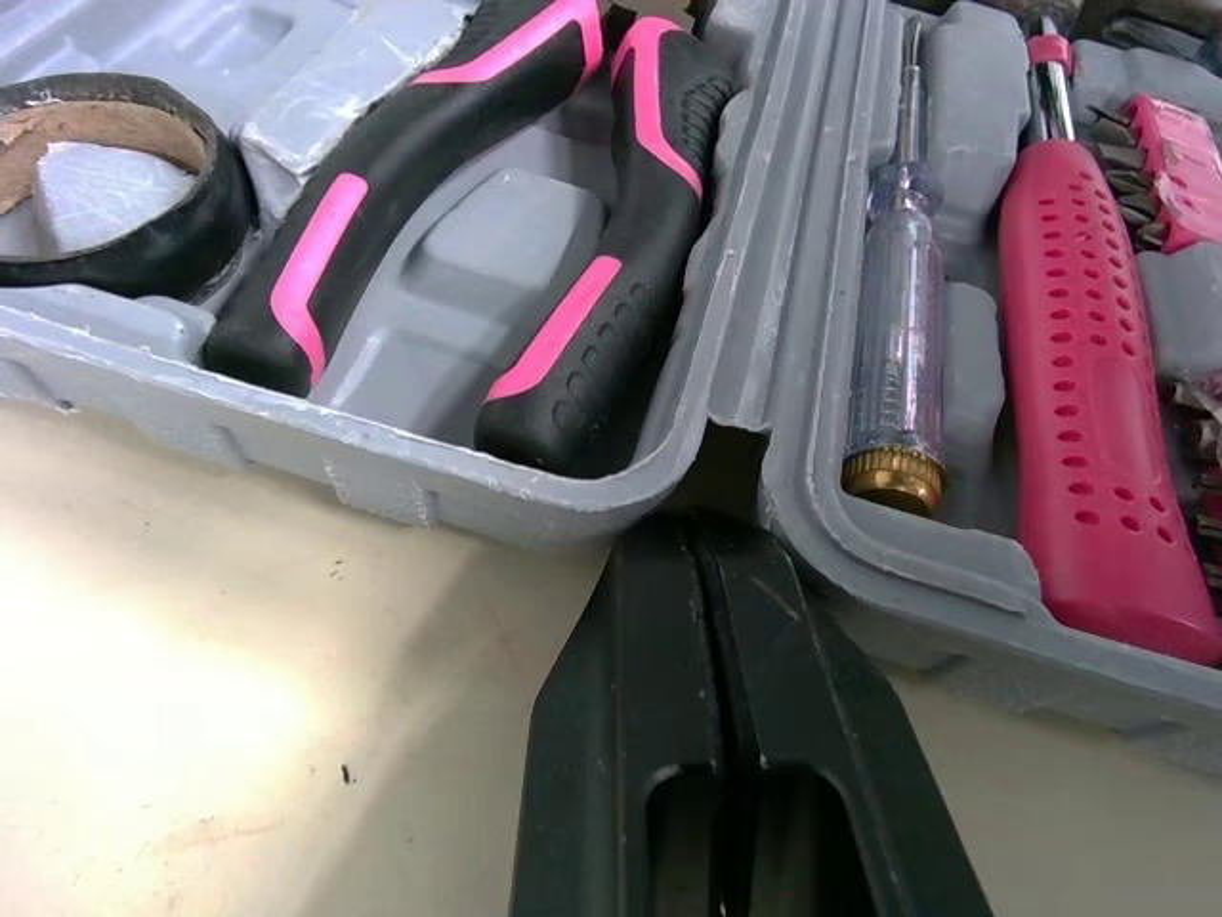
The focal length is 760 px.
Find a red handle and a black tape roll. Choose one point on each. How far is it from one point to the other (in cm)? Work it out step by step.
Red handle: pixel (1100, 524), depth: about 8.8 cm
Black tape roll: pixel (180, 249), depth: about 9.8 cm
Offset across the image: about 12.0 cm
Depth offset = 9.8 - 8.8 = 1.0 cm
Distance = sqrt(offset across the image^2 + depth offset^2) = sqrt(12.0^2 + 1.0^2) = 12.0 cm
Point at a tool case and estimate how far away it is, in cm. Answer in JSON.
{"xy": [936, 593], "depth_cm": 7.7}
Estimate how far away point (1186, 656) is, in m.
0.08
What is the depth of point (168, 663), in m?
0.09
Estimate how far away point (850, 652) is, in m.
0.07
